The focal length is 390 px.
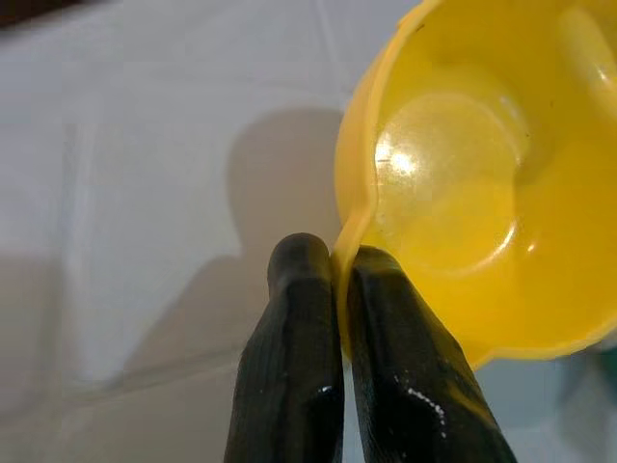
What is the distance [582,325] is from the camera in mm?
120

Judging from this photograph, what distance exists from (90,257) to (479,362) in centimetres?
11.9

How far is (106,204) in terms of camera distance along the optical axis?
12.8cm

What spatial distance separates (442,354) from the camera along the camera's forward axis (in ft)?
0.20

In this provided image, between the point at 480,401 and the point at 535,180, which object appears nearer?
the point at 480,401

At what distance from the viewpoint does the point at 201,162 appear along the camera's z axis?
0.14 m

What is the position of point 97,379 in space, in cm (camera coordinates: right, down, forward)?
(-5.8, 4.0, 10.4)

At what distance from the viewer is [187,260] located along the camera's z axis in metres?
0.13

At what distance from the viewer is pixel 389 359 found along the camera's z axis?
61 millimetres

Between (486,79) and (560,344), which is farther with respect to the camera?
(486,79)

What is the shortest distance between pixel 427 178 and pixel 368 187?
7.0cm

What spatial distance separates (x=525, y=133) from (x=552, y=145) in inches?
0.42

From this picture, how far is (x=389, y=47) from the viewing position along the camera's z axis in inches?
3.37

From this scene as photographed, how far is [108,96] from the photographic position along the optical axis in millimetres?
142

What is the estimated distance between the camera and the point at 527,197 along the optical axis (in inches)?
6.05

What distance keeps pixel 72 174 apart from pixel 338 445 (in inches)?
4.72

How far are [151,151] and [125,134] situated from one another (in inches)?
0.43

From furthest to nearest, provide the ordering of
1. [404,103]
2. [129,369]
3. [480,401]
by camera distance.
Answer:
1. [404,103]
2. [129,369]
3. [480,401]

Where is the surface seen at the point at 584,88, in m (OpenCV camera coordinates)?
(0.096, -0.050, 0.137)

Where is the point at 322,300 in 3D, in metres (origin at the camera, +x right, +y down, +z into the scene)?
(0.002, 0.012, 0.069)

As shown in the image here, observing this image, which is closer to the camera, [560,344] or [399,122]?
[560,344]

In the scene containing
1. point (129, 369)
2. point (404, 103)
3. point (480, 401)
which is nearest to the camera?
point (480, 401)
